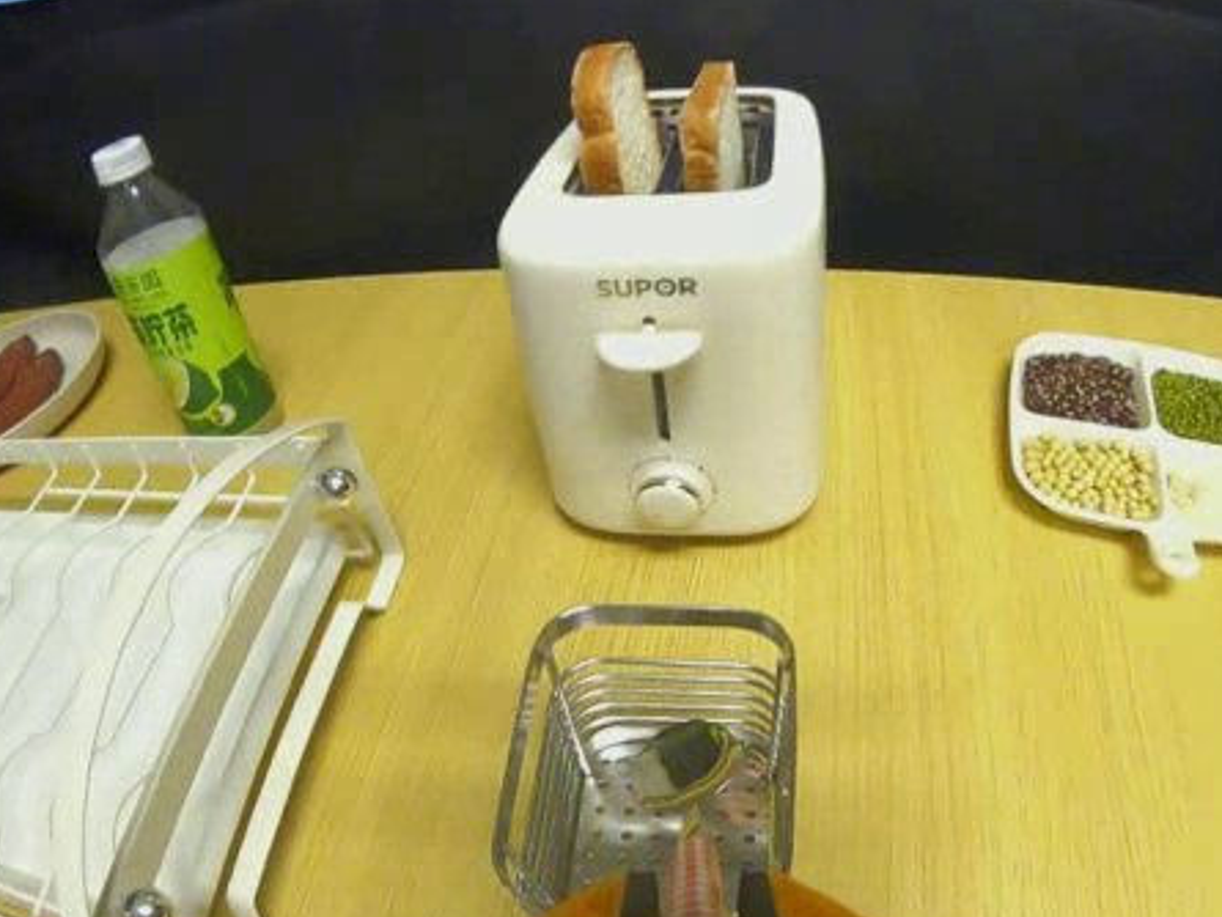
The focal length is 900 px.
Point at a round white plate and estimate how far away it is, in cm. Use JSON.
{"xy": [70, 330], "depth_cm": 54.9}
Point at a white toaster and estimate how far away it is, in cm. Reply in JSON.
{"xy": [654, 281], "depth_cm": 30.0}
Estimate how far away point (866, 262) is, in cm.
66.7
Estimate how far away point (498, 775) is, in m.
0.310
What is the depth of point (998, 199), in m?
0.623
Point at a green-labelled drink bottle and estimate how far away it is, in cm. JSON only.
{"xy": [155, 234], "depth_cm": 36.0}
